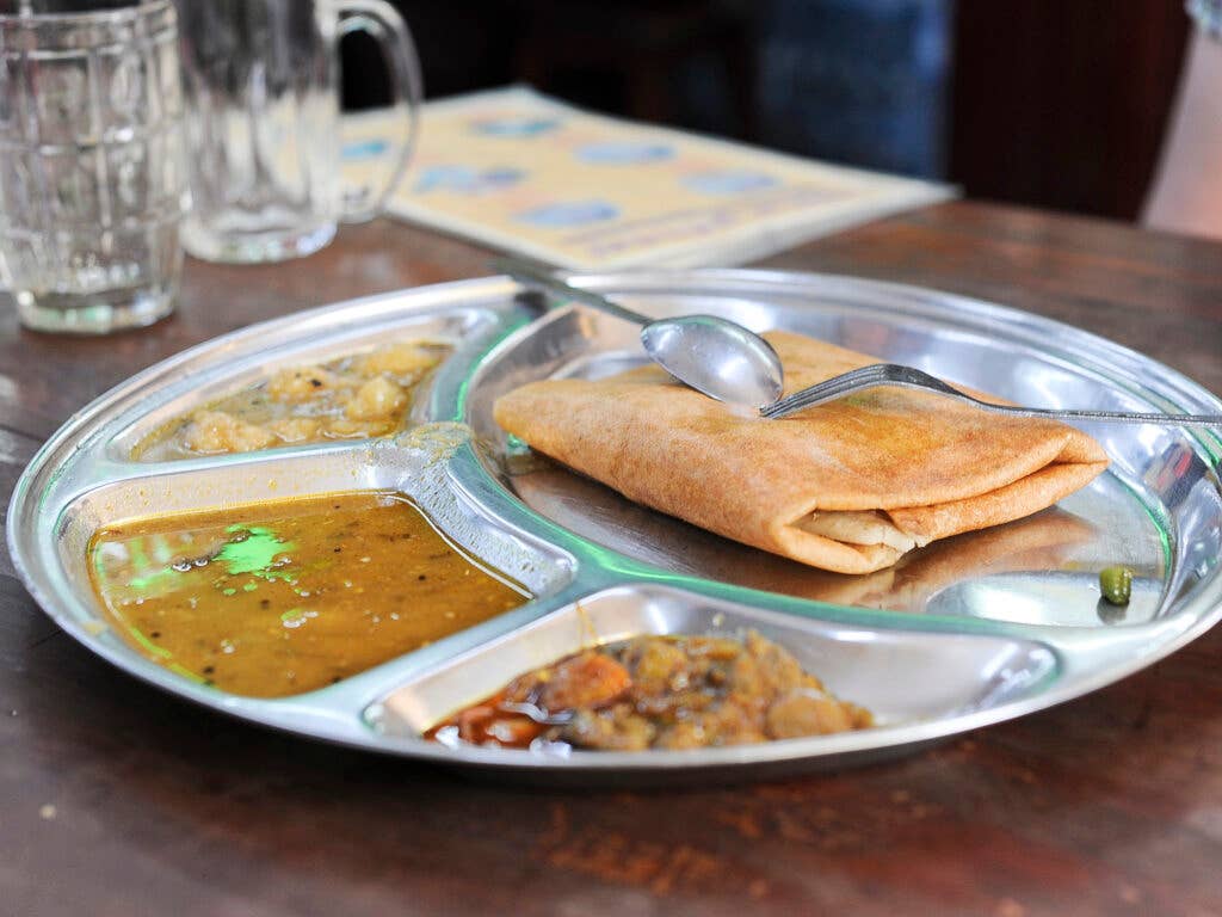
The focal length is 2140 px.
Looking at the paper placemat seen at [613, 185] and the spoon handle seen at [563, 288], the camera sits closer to the spoon handle.
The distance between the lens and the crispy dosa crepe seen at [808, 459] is 53.6 centimeters.
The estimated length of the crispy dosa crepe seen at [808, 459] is 15.3 centimeters.
